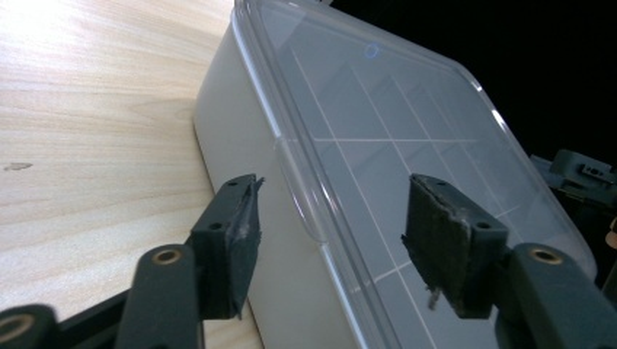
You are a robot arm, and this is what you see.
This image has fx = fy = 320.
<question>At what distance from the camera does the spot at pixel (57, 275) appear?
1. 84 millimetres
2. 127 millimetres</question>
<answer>2</answer>
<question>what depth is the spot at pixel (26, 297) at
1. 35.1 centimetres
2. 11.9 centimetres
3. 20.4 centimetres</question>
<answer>2</answer>
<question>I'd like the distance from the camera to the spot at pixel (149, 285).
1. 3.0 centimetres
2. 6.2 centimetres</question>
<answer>2</answer>
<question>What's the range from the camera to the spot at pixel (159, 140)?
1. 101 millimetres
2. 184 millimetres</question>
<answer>2</answer>
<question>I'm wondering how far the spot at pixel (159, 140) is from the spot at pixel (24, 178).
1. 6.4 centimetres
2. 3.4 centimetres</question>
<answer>1</answer>
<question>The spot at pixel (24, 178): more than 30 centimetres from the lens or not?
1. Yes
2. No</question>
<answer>2</answer>
